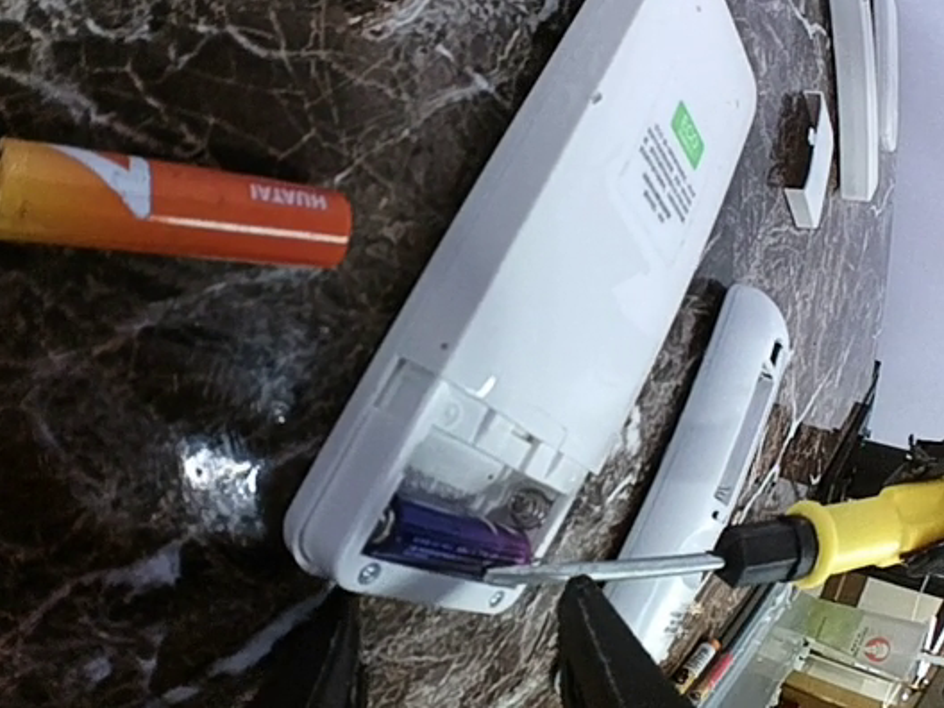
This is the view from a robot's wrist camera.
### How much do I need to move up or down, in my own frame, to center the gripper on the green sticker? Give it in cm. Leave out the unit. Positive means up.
6.9

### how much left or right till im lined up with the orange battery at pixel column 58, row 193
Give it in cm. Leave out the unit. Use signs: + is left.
4.0

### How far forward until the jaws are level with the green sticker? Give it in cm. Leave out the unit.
5.1

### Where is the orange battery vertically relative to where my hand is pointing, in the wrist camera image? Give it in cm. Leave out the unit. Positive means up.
7.4

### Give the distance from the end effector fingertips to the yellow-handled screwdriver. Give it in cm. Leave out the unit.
7.2

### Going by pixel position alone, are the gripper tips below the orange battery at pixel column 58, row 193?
yes

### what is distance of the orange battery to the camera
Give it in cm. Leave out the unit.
5.1

